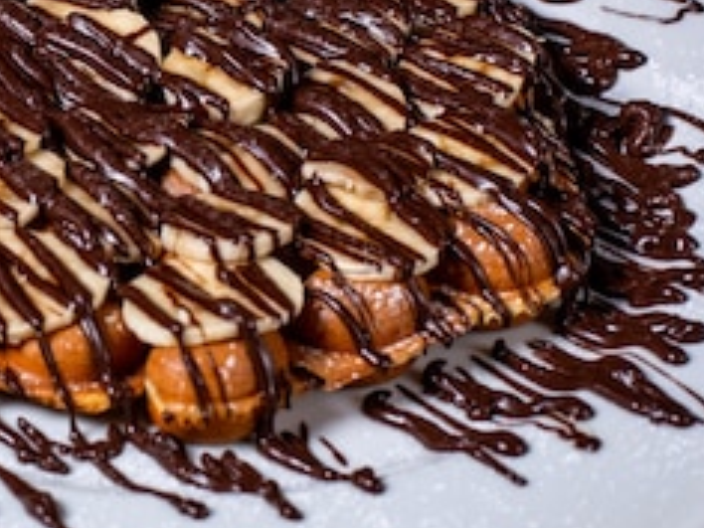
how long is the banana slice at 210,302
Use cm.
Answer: Probably 3.6 cm.
